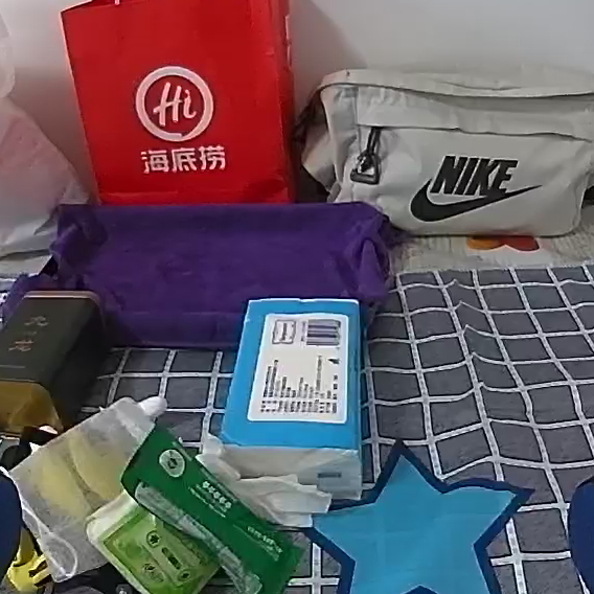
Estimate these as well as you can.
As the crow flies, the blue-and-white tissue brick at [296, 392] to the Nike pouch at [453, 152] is 351 millimetres.
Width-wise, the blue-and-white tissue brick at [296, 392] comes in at 88 millimetres.
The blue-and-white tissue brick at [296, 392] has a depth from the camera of 425 millimetres.
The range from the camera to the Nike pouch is 651 millimetres.
